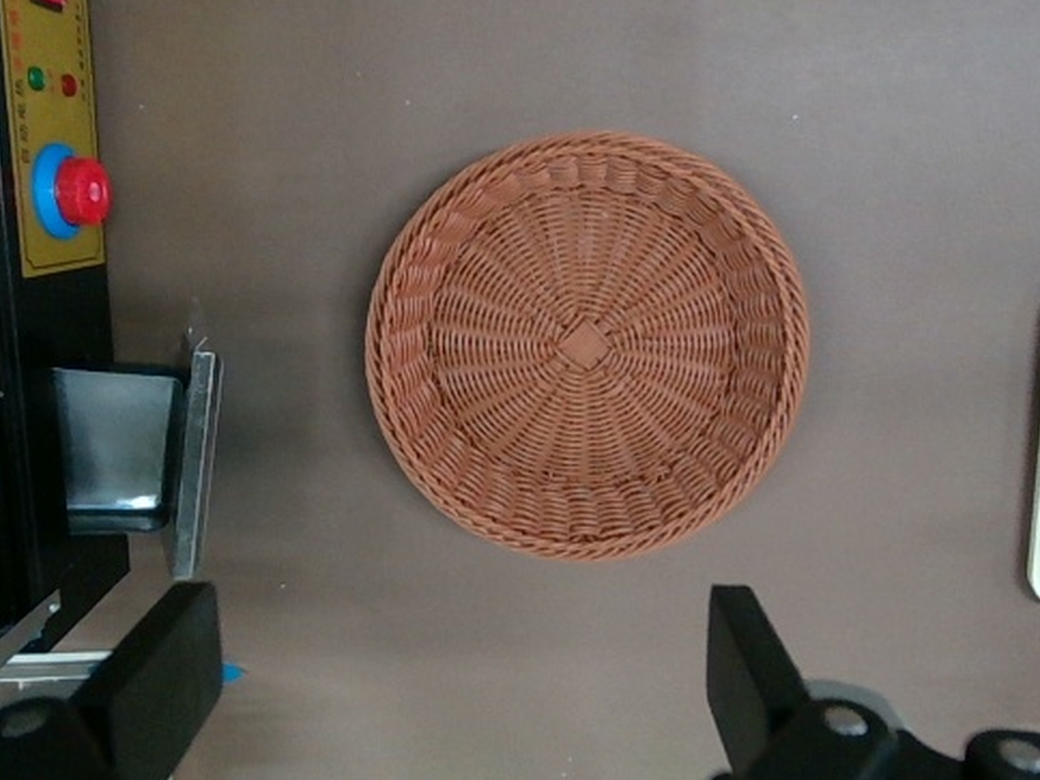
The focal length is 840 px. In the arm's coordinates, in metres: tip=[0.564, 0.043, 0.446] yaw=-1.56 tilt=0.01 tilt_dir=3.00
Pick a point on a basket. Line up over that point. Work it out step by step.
Basket: at (585, 342)
Going straight down, the gripper lands at: (512, 297)
Offset right in the picture ≈ 0.052 m
Offset up in the picture ≈ -0.033 m
Picture right, in the arm's axes = (cos(yaw), sin(yaw)) = (cos(-1.56), sin(-1.56)) = (0.011, -1.000)
Picture up, in the arm's axes = (-sin(yaw), cos(yaw)) = (1.000, 0.011)
Move = offset right × picture right + offset up × picture up = 0.052 × (0.011, -1.000) + (-0.033) × (1.000, 0.011) = (-0.032, -0.052) m
Goal = tip + move = (0.564, 0.043) + (-0.032, -0.052) = (0.532, -0.009) m
Distance to move = √((-0.032)² + (-0.052)²) = 0.061 m
Lined up already (within 0.02 m)? 0.061 ≥ 0.02, so no
